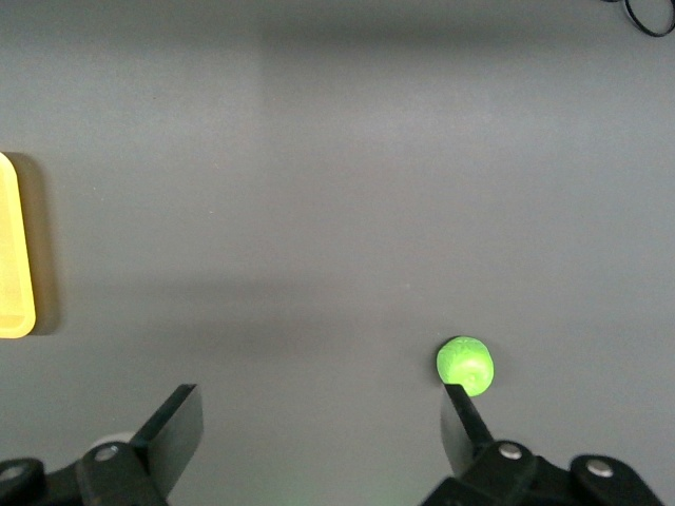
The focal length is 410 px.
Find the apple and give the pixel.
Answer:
[464, 364]

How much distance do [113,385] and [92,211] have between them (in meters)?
0.266

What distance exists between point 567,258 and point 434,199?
0.208m

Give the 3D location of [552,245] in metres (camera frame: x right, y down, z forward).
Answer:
(0.294, -0.013, 0.563)

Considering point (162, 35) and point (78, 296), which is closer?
point (162, 35)

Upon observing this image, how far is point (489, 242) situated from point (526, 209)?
66 millimetres

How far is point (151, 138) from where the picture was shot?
0.543 metres

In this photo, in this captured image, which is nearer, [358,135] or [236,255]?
[358,135]

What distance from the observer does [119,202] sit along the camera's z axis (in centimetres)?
56.2

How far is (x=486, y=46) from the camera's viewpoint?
51.3 centimetres

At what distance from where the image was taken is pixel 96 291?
58.9cm

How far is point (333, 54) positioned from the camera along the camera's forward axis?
51.8 cm

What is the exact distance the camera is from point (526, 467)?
0.320 ft

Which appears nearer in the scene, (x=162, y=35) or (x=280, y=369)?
(x=162, y=35)

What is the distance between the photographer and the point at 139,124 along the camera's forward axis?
1.771 ft

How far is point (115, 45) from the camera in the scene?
0.520m

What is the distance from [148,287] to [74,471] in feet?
1.719

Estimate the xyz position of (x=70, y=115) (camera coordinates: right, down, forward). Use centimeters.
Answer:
(-36.0, -18.6, 53.9)
